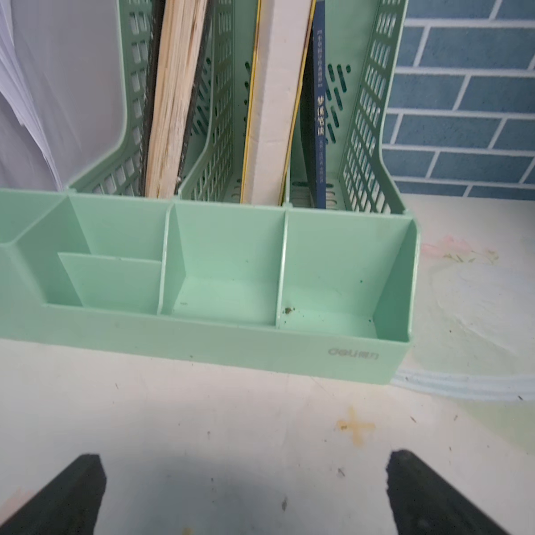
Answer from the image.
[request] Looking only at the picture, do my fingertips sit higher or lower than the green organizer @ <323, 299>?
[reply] In the picture, the fingertips appear lower than the green organizer @ <323, 299>.
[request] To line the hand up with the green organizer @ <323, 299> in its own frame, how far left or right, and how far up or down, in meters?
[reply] Shift 0.064 m right and 0.031 m down.
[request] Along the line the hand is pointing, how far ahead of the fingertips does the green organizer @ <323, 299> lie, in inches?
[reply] Estimated 5.9 in.
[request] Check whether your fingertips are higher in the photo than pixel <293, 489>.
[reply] Yes.
